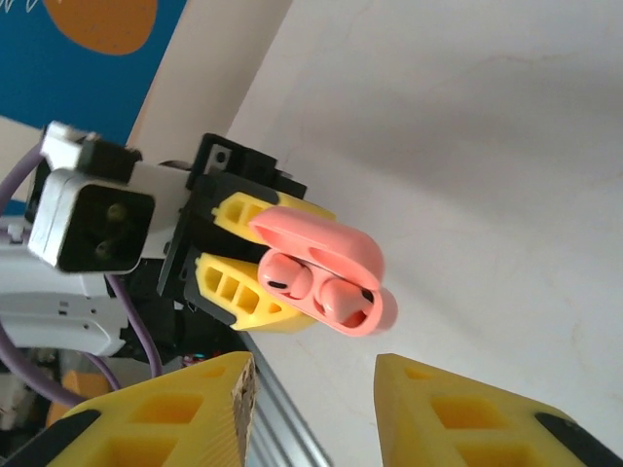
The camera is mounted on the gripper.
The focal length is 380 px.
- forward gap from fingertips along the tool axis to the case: 50 mm
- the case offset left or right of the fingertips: 7 mm right
